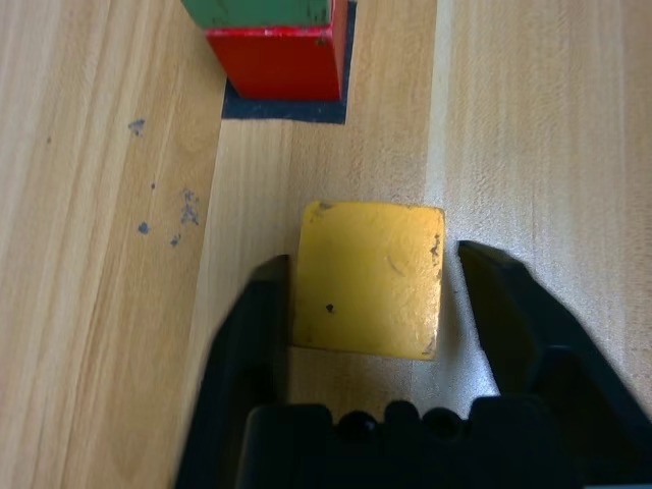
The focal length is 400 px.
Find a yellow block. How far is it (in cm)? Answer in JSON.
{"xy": [368, 294], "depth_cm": 10.8}
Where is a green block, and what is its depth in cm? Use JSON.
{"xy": [290, 15], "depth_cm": 11.4}
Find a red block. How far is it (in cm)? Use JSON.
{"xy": [277, 63], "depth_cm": 13.3}
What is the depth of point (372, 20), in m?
0.160
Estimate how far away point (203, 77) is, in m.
0.164
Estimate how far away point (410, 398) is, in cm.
13.9
